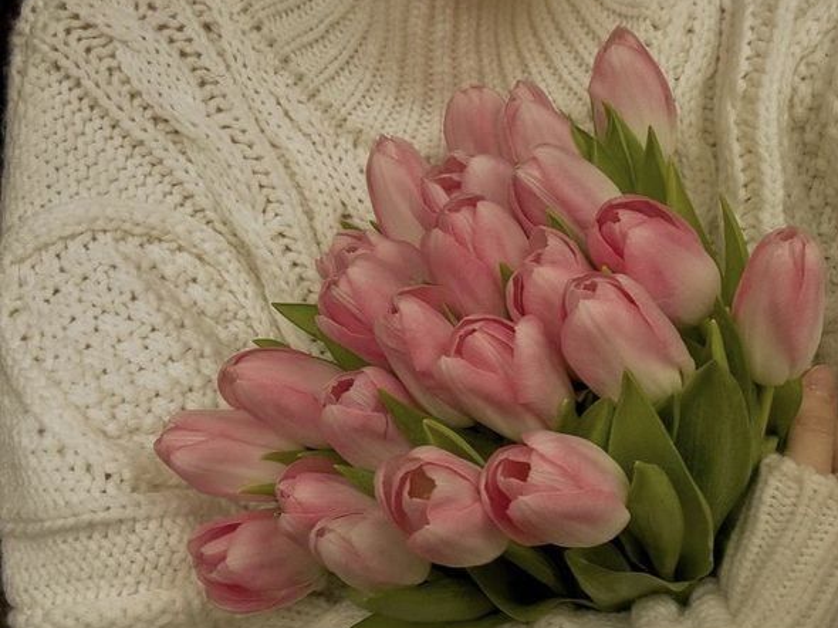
How far is the point at (90, 137) beyond the bouquet of pink tulips at (509, 381) as seen from the camera?
[A] 361 mm [B] 182 mm [C] 510 mm [D] 256 mm
-> [B] 182 mm
How far is the point at (225, 132) beyond the ribbed sweater cuff at (828, 580) as seen from the camera?
[A] 61 mm [B] 28 mm [C] 281 mm [D] 131 mm
-> [D] 131 mm
Depth to the pink tulip at (781, 306), please.
[A] 327 mm [B] 673 mm [C] 1383 mm [D] 159 mm
-> [B] 673 mm
Does the camera see the point at (358, 515) from a shorter distance than the point at (485, 9)?
[A] Yes [B] No
-> [A] Yes
In three-dimensional space, how far apart are the point at (485, 9) and the pink tulip at (781, 306)?
[A] 282 mm [B] 60 mm [C] 612 mm [D] 130 mm
-> [A] 282 mm
Between the bouquet of pink tulips at (509, 381) and the ribbed sweater cuff at (828, 580), what's the distance?
[A] 71 mm [B] 171 mm [C] 264 mm [D] 110 mm
-> [B] 171 mm
